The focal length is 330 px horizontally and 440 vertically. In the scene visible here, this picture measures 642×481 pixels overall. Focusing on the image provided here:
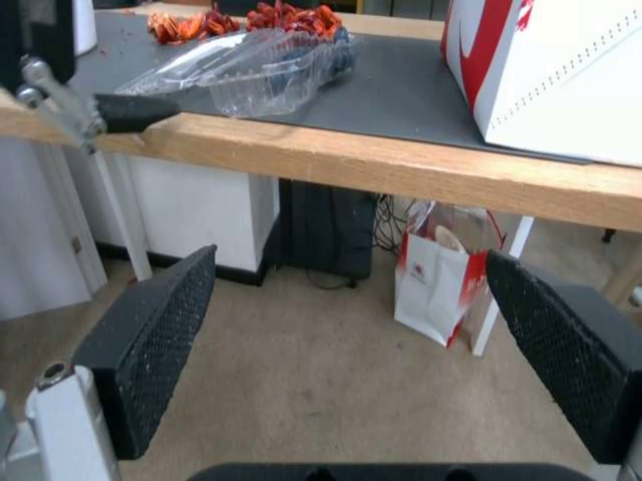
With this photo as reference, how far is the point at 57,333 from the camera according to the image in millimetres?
1112

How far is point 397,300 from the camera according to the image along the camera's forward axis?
1182 mm

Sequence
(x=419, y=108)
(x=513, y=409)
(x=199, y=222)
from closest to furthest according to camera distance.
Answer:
1. (x=419, y=108)
2. (x=513, y=409)
3. (x=199, y=222)

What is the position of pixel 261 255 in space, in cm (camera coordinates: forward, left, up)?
(129.9, 24.7, -2.6)

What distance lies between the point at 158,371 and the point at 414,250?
104.4cm

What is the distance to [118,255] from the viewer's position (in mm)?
1343

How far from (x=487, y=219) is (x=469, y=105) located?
96.8cm

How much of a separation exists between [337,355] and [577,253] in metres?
1.227

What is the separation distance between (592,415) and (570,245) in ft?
5.999

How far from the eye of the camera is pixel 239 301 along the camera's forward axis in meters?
1.239

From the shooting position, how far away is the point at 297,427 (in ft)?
3.100

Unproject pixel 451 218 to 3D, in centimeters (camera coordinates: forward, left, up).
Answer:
(117.9, -46.8, 7.8)

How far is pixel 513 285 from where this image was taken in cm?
10.4

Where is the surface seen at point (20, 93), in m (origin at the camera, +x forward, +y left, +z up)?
(0.183, 0.173, 0.066)

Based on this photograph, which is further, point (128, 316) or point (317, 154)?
point (317, 154)

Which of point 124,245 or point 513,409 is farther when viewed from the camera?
point 124,245

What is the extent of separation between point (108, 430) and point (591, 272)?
1.820 meters

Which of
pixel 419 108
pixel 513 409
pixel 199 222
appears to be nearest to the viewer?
pixel 419 108

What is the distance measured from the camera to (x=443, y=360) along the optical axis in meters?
1.110

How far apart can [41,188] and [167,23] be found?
863 mm

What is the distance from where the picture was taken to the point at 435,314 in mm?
1114

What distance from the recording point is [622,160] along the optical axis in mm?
260
